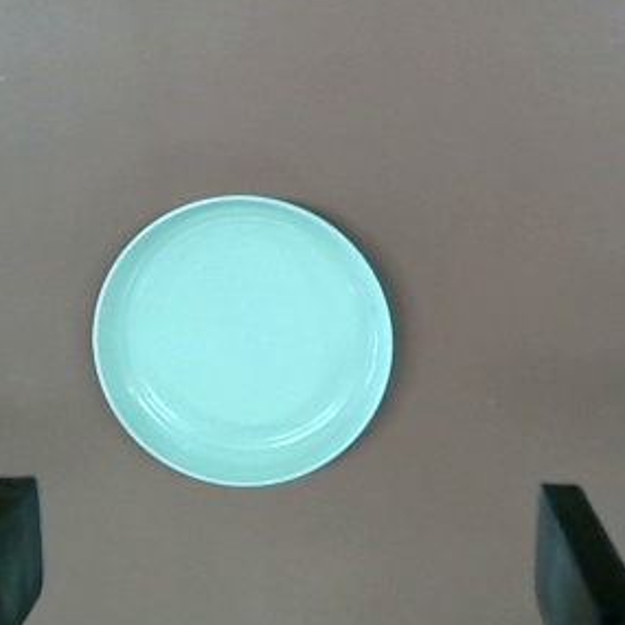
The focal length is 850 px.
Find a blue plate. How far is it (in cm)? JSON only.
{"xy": [242, 316], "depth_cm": 57.9}
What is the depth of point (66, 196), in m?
0.57
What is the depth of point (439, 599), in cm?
60.5
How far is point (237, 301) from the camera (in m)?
0.58
